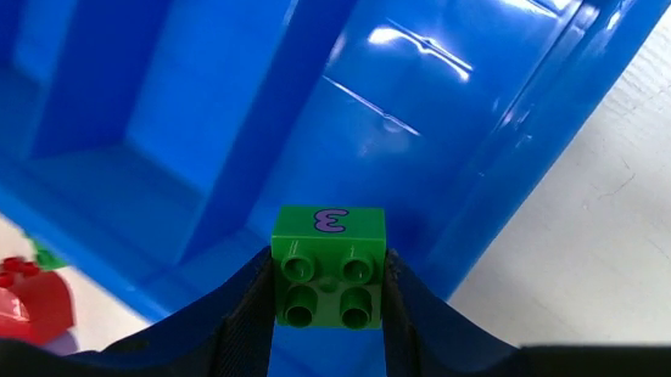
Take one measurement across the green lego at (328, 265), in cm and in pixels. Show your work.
True span ≈ 3.5 cm
Endpoints: (327, 325), (329, 208)
Span in pixels = √((329 - 327)² + (325 - 208)²) = 117 px
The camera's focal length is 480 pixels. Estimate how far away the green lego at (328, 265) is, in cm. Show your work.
Depth = focal length × true span / span in pixels = 480 × 3.5 / 117 = 14.4 cm
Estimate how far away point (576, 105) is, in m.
0.13
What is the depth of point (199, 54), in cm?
23.0
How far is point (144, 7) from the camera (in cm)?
21.2
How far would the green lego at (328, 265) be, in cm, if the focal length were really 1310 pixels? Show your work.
Depth = focal length × true span / span in pixels = 1310 × 3.5 / 117 = 39.2 cm
